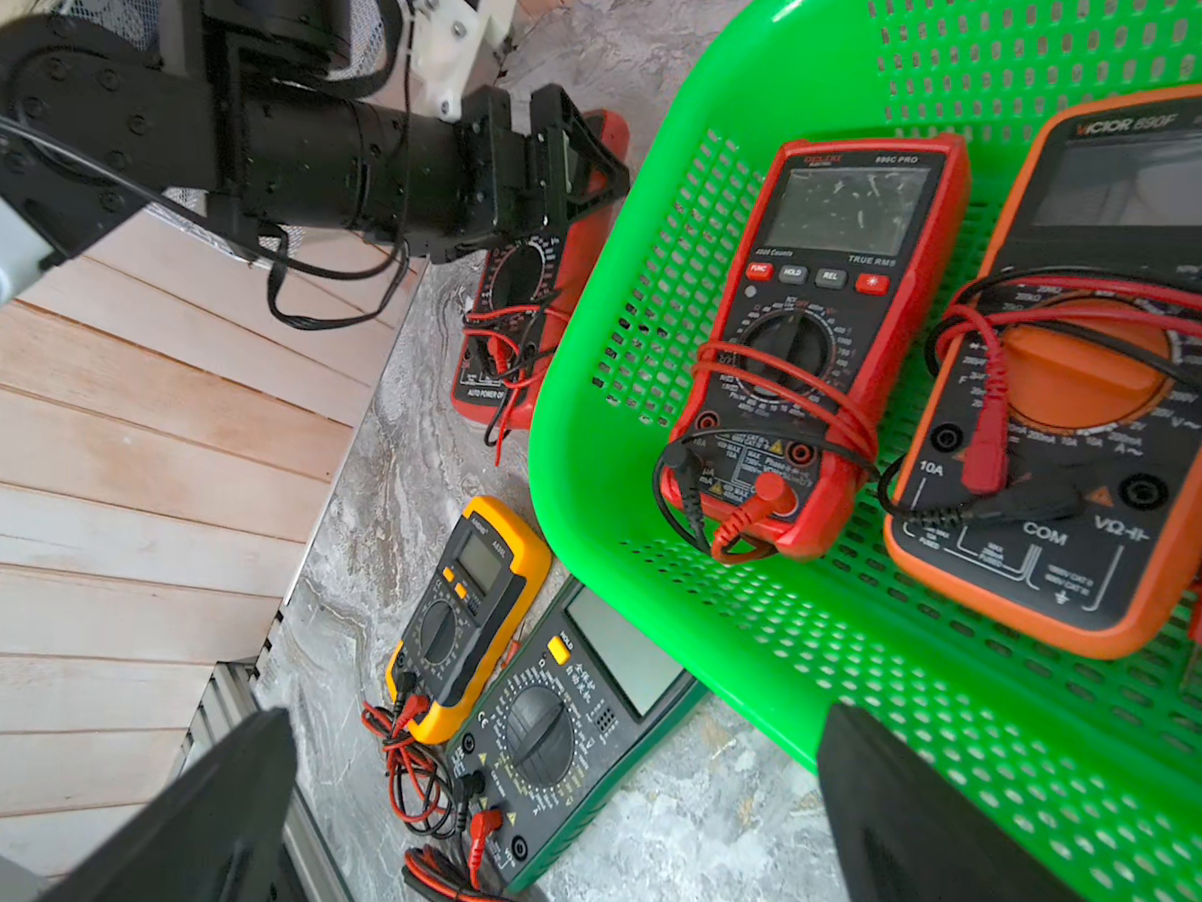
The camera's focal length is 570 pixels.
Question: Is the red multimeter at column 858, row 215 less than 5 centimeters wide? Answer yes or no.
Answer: no

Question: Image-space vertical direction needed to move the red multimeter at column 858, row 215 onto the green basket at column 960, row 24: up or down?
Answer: up

